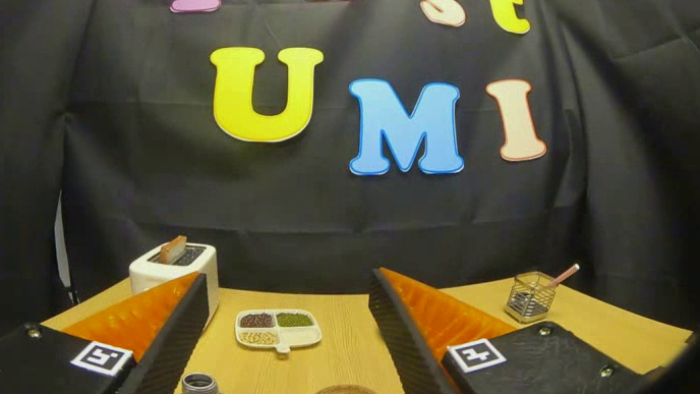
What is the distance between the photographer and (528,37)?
95.9 centimetres

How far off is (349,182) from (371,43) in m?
0.460

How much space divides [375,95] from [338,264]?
20.41 inches

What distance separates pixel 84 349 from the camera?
0.208 feet

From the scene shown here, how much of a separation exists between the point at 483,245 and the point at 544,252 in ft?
0.891

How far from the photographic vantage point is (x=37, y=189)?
0.584m

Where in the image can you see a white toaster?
(174, 270)

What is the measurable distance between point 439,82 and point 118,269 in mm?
1096

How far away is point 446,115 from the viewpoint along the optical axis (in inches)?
35.28

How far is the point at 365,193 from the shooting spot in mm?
855

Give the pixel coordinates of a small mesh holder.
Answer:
(531, 295)

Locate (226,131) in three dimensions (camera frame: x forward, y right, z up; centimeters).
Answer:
(78.4, -31.0, 18.5)

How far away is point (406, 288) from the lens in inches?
5.64

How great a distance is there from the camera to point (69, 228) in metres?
0.708

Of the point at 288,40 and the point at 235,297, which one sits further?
the point at 288,40

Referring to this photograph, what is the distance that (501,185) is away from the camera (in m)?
0.929

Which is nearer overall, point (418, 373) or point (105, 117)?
point (418, 373)

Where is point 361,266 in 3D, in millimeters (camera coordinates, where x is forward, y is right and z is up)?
(859, 35, -208)

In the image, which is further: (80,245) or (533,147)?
(533,147)
